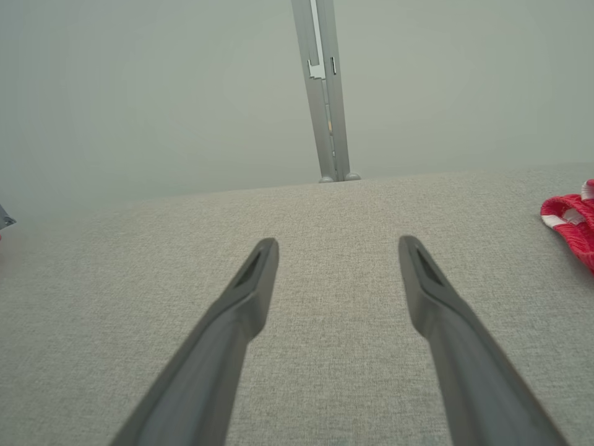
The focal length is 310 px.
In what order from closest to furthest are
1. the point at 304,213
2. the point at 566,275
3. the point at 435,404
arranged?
the point at 435,404, the point at 566,275, the point at 304,213

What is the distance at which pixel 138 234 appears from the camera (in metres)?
0.402

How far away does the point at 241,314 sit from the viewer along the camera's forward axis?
80mm

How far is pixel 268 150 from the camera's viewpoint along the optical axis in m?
0.748

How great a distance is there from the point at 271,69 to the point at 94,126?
0.462m

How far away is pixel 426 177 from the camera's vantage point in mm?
421

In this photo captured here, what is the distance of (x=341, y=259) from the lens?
0.281 m

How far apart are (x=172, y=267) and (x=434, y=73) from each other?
2.001 feet

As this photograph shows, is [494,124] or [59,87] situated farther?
[59,87]

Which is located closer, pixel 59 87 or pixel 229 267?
pixel 229 267

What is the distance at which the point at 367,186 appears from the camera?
1.378 feet

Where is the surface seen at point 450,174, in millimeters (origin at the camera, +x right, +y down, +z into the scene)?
(218, -69, 414)

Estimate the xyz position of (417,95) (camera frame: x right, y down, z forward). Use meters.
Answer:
(0.259, -0.275, 0.632)

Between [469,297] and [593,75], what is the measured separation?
69.0cm

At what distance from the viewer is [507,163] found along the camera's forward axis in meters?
0.678

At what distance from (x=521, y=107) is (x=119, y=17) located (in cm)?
86.0

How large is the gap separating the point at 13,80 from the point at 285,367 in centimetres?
94.1

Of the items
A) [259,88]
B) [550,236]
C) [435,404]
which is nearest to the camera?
[435,404]

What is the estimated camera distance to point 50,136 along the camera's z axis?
0.806 meters

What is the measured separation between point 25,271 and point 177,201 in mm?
196

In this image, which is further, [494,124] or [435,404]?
[494,124]

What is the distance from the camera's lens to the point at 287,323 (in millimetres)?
233

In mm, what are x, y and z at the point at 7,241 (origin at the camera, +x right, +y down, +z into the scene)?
(-433, 27, 482)
